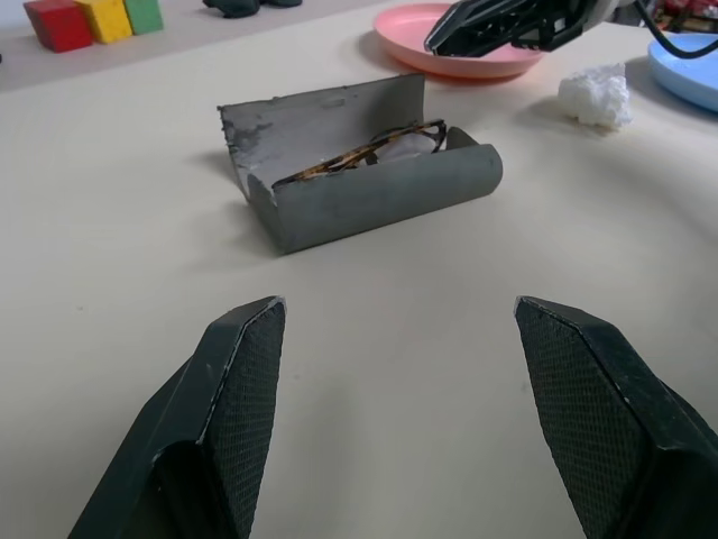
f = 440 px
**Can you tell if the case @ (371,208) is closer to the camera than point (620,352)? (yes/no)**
No

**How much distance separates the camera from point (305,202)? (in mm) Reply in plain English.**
The camera is separated from point (305,202) by 241 mm.

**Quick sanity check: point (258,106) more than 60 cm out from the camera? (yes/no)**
No

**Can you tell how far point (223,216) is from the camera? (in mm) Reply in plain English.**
Relative to the camera, point (223,216) sits at a depth of 271 mm.

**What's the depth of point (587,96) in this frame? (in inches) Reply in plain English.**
The depth of point (587,96) is 14.6 in.

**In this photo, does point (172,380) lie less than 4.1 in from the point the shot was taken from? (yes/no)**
Yes

